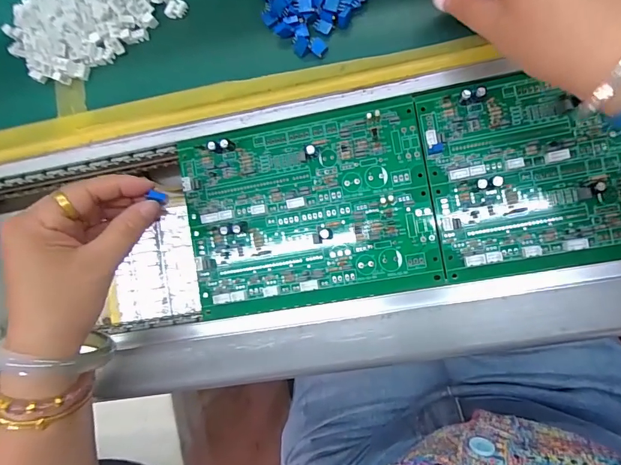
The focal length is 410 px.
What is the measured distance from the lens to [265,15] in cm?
29.6

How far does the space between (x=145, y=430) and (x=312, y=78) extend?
472 mm

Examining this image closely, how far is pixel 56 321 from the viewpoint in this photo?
0.244 metres

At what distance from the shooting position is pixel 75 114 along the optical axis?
318 mm

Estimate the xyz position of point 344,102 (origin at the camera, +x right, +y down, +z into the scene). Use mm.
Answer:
(25, -94, 298)

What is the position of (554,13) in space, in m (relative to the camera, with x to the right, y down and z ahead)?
(0.115, -0.103, 0.190)

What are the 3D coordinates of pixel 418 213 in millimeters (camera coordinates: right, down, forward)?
(77, -14, 290)

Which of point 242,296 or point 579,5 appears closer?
point 579,5

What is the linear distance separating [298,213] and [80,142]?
0.174 metres

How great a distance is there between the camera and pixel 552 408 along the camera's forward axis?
14.78 inches

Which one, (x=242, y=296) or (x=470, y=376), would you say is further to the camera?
(x=470, y=376)

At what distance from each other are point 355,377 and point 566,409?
0.662 feet

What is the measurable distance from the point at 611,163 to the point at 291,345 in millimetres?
251

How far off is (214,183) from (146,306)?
0.181m

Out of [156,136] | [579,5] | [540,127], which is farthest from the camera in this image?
[156,136]

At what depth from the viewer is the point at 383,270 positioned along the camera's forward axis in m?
0.294

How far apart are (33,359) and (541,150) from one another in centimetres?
34.3

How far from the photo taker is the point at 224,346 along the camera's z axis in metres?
0.300

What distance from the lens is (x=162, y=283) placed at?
0.427 m

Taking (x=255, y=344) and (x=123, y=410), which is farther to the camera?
(x=123, y=410)

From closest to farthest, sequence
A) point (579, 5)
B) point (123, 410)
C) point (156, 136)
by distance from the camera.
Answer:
point (579, 5) < point (156, 136) < point (123, 410)

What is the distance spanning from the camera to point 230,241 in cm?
31.2

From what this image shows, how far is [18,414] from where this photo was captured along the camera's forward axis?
0.236m
